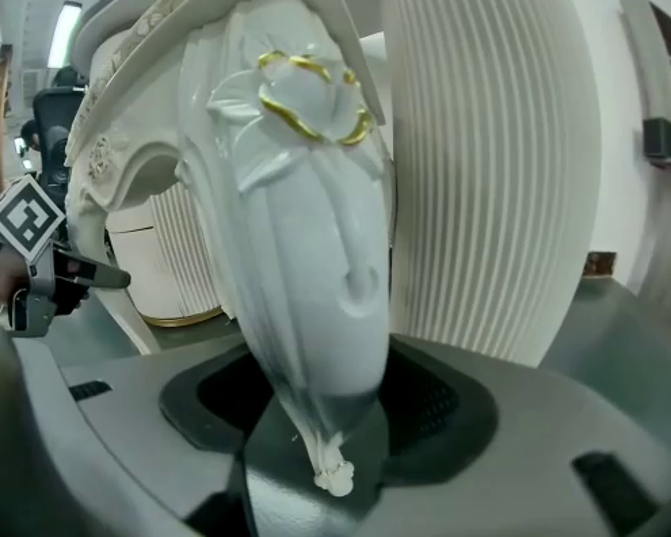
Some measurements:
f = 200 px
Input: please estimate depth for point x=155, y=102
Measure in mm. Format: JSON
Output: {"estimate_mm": 62}
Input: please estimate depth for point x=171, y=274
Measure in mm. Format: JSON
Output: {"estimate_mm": 366}
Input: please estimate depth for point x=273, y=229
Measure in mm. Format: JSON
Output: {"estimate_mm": 49}
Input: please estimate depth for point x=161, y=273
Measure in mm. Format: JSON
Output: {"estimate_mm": 360}
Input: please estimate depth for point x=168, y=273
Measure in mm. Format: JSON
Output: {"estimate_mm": 364}
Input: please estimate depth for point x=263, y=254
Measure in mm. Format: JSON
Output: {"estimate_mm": 52}
